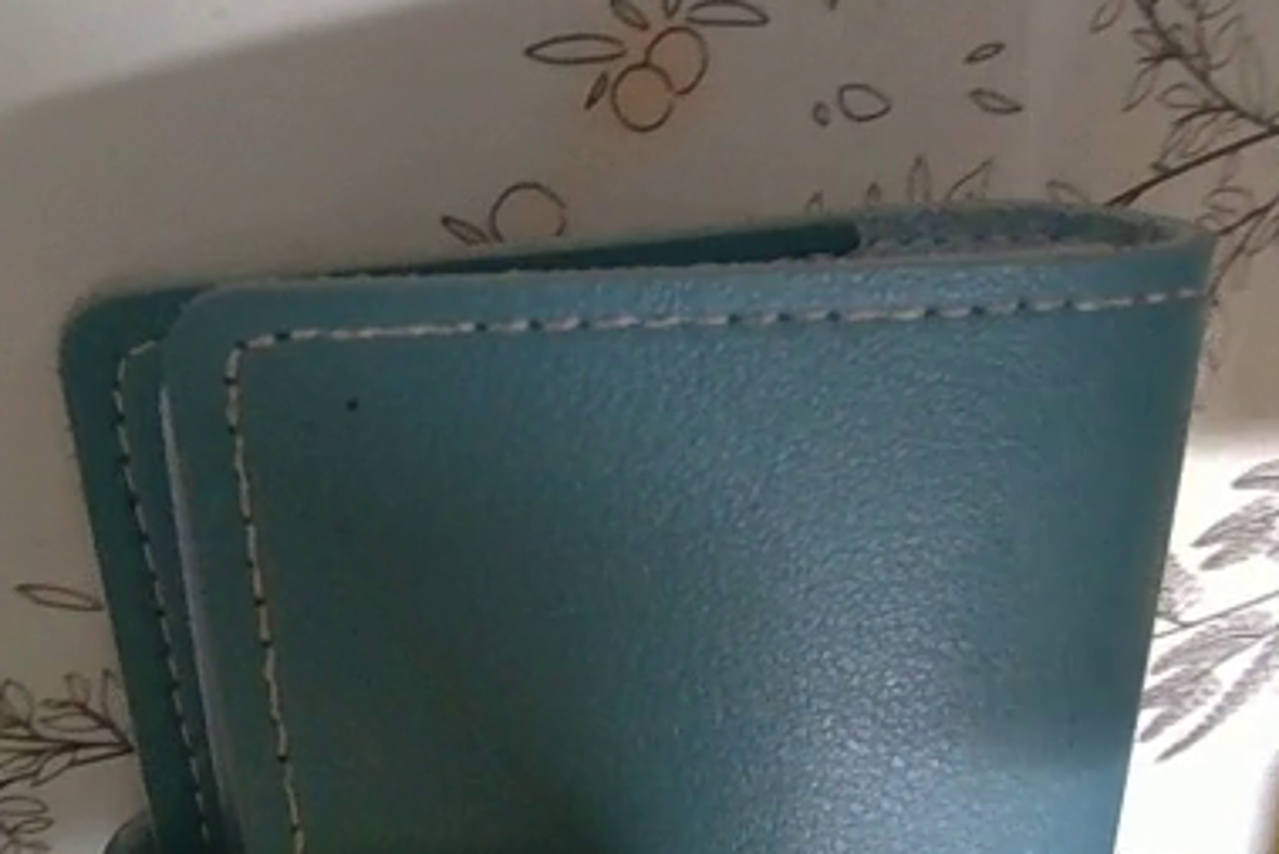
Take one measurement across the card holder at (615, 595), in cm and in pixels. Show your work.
Actual size ≈ 7.7 cm
Edges: (118, 646), (1144, 650)
Size in the image = √((1144 − 118)² + (650 − 646)²) = 1026 px
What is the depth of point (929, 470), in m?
0.086
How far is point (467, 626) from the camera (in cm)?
8.5
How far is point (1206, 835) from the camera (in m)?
0.168
